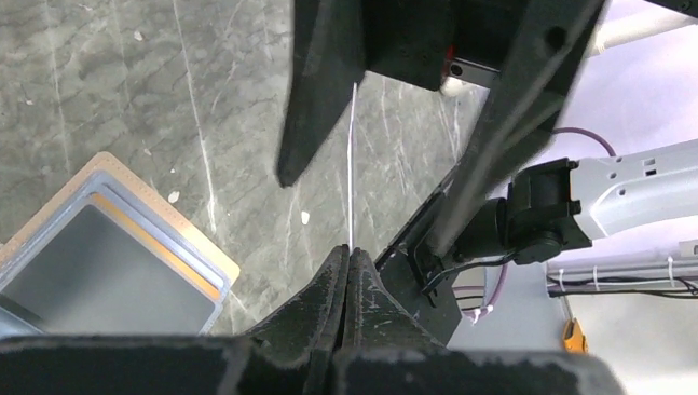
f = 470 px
Estimate the camera's range to pixel (354,266).
A) 55 cm
B) 26 cm
C) 12 cm
C) 12 cm
Distance of pixel (405,63) from the lens?
A) 21 cm
B) 15 cm
C) 11 cm
A) 21 cm
Looking at this photo, what's the depth of pixel (194,236)?
A) 28 cm
B) 14 cm
C) 7 cm
A) 28 cm
pixel (443,0) further from lens than pixel (410,105)
A) No
B) Yes
A) No
I want to know how far pixel (194,236) is from pixel (542,50).
A) 22 cm
B) 34 cm
C) 54 cm
D) 14 cm
A) 22 cm
For this image, determine the depth of pixel (639,287).
A) 286 cm
B) 142 cm
C) 576 cm
D) 70 cm
D) 70 cm
